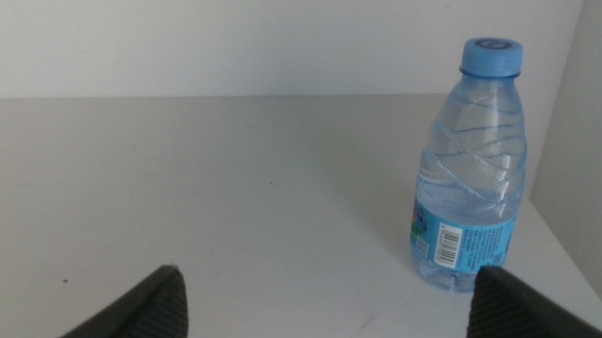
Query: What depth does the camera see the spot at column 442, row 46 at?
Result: 597 mm
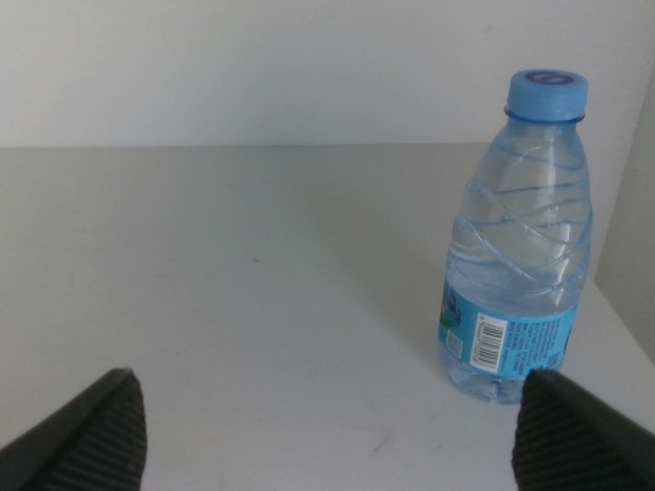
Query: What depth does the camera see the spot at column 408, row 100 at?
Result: 611 mm
